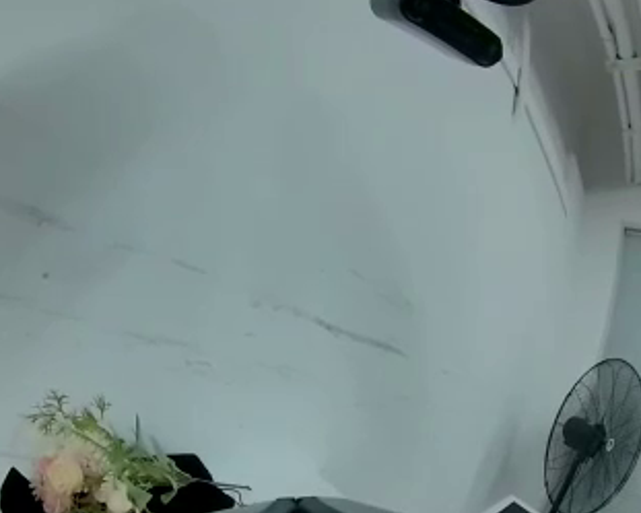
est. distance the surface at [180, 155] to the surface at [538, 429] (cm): 253
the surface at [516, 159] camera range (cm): 113
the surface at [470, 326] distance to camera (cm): 94
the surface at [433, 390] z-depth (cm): 82
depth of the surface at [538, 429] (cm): 173
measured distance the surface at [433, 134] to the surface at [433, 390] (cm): 68
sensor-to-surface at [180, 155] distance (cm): 41
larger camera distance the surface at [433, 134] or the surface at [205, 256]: surface at [433, 134]
